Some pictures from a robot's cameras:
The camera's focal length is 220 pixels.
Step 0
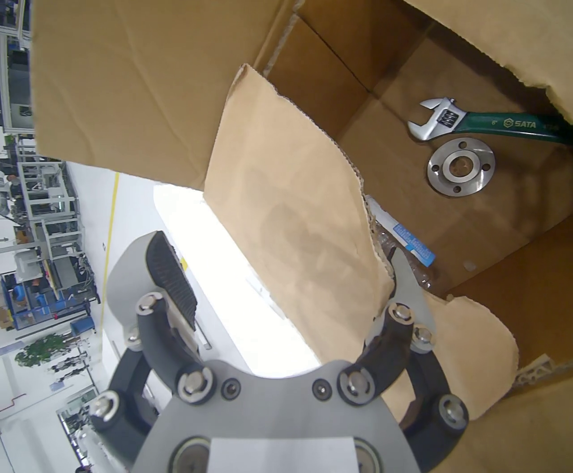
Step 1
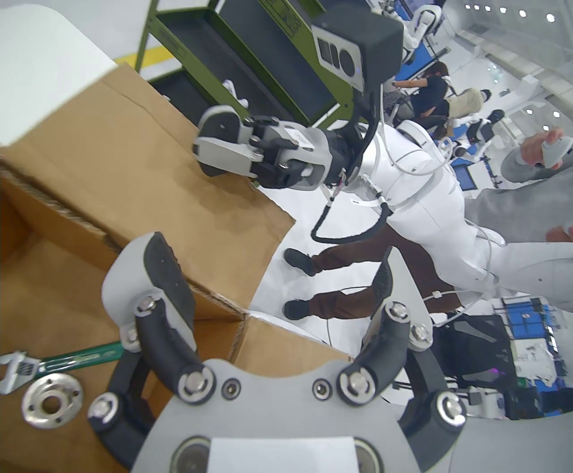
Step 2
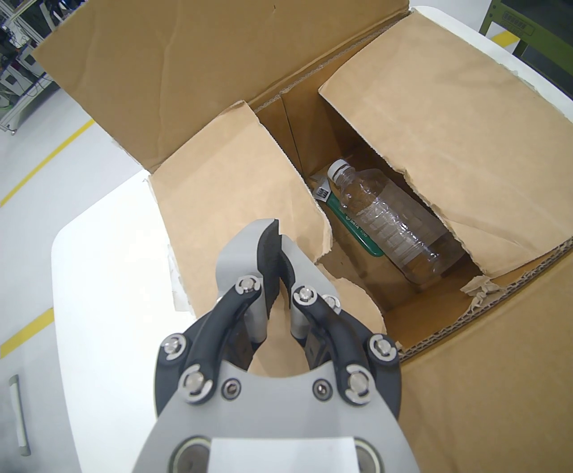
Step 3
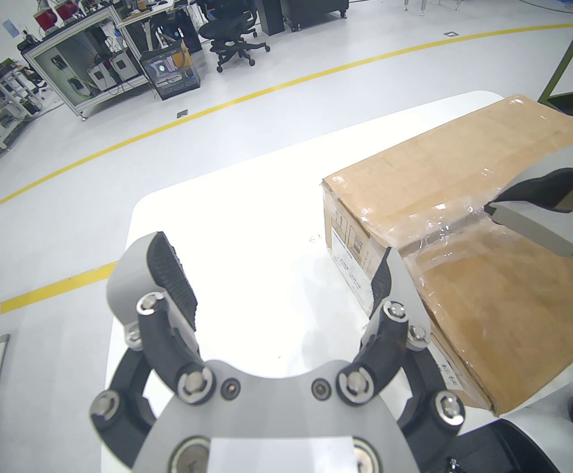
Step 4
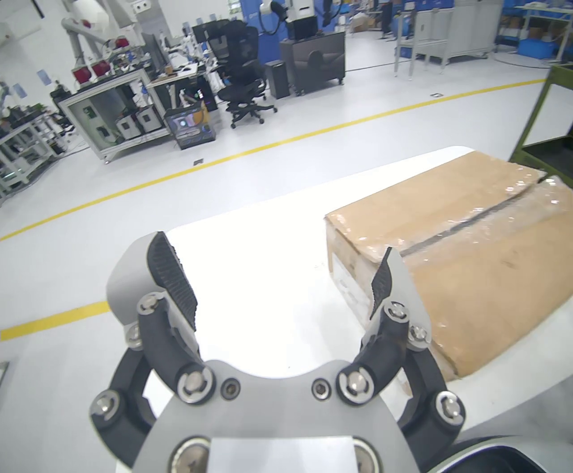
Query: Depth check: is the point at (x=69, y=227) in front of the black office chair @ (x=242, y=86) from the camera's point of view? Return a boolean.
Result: true
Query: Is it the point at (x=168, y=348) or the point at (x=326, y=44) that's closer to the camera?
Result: the point at (x=168, y=348)
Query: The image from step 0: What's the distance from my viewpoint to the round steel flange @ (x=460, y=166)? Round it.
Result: approx. 21 centimetres
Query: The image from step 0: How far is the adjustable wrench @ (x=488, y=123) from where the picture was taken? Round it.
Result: approx. 19 centimetres
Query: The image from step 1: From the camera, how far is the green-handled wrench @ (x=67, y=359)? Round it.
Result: approx. 22 centimetres
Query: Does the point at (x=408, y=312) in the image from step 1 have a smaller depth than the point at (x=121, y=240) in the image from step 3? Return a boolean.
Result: true
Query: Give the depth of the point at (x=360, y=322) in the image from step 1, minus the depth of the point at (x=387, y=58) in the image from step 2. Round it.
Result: 137 centimetres
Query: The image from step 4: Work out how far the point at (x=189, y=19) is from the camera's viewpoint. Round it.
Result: approx. 471 centimetres
